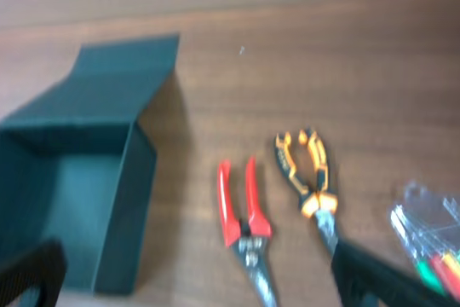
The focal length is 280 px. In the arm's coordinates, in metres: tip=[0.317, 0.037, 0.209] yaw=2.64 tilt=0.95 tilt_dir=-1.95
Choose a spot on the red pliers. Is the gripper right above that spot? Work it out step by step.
Red pliers: at (248, 234)
Where the gripper would land: (235, 289)
Error right in the picture ≈ 0.017 m
Error up in the picture ≈ 0.053 m
Picture right, in the arm's axes = (cos(yaw), sin(yaw)) = (cos(2.64), sin(2.64)) = (-0.877, 0.481)
Picture up, in the arm's axes = (-sin(yaw), cos(yaw)) = (-0.481, -0.877)
Move = error right * picture right + error up * picture up = 0.017 * (-0.877, 0.481) + 0.053 * (-0.481, -0.877) = (-0.040, -0.038) m
Target = tip + move = (0.317, 0.037) + (-0.040, -0.038) = (0.277, -0.001) m
Distance to move = sqrt((-0.040)^2 + (-0.038)^2) = 0.055 m
Lined up (within 0.02 m)? 0.055 >= 0.02, so no
